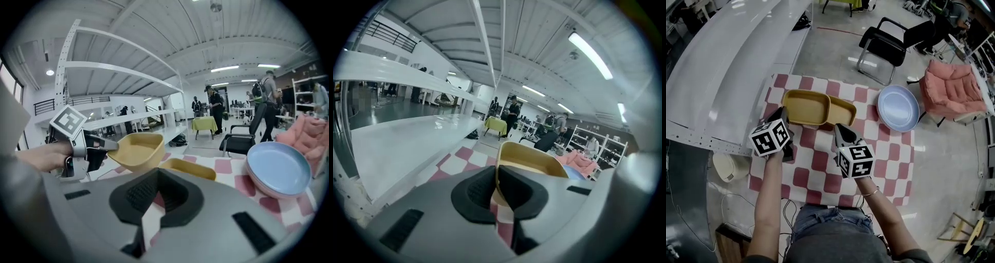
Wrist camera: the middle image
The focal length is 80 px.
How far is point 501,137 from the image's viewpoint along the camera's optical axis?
9.623ft

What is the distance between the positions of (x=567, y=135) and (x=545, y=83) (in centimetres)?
339.9

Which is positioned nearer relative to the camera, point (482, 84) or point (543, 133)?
point (482, 84)

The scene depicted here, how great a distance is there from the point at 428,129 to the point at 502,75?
437.2 centimetres

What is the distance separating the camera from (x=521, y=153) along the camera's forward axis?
0.521ft

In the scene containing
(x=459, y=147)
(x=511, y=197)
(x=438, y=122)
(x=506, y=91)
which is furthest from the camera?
(x=506, y=91)

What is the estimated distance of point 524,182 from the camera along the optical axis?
0.065m

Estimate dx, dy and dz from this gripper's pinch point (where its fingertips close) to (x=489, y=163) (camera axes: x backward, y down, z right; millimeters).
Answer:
(-209, 100, -35)

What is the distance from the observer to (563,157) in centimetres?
122.3

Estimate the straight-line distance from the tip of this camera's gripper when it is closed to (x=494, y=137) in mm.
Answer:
2652

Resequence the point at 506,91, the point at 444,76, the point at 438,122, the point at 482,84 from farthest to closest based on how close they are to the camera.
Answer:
the point at 506,91, the point at 444,76, the point at 482,84, the point at 438,122

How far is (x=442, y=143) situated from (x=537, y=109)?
5.898 meters

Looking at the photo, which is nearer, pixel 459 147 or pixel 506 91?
pixel 459 147

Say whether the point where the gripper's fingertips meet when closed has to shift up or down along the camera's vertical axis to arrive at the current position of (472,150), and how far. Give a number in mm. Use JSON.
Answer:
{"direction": "down", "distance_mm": 57}

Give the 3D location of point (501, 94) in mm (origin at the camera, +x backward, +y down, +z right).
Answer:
(-4982, -2320, 350)

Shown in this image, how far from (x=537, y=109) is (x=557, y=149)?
10.021 feet

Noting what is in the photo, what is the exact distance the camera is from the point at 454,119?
3.612 ft

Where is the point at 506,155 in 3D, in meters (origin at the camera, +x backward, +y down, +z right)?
(-0.154, 0.055, 0.020)

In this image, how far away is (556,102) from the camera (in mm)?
3865

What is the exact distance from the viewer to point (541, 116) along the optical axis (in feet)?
16.926

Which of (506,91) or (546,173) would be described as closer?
(546,173)

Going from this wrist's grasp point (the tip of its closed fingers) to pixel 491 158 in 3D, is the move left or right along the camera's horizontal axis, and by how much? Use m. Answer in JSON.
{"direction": "left", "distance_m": 0.030}

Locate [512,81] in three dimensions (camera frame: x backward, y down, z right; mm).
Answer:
(-3840, -2597, 879)

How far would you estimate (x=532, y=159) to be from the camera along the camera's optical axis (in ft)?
0.538

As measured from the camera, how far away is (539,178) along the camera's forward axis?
0.066 metres

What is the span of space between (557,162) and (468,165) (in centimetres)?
28.2

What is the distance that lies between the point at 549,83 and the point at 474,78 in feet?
10.224
